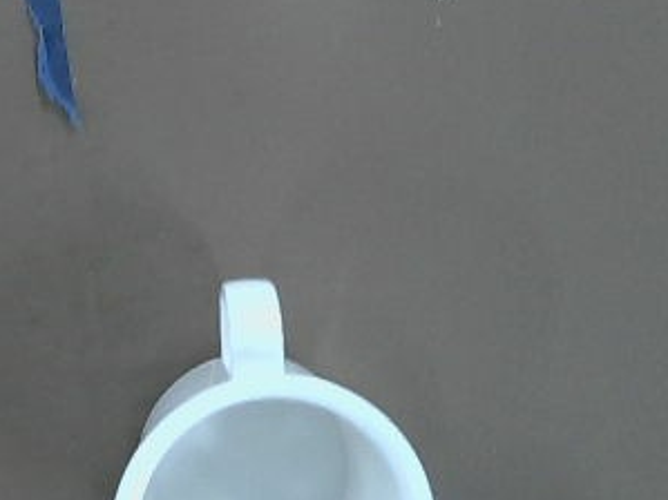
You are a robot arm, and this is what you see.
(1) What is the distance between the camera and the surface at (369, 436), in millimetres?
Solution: 247
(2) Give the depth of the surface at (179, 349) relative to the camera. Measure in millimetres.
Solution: 306
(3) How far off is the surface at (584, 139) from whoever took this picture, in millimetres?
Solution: 324
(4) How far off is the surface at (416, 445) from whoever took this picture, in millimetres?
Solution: 319
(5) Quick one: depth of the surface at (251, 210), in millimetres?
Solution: 308
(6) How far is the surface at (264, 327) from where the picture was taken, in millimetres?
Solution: 258
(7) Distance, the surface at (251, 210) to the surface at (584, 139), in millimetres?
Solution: 103
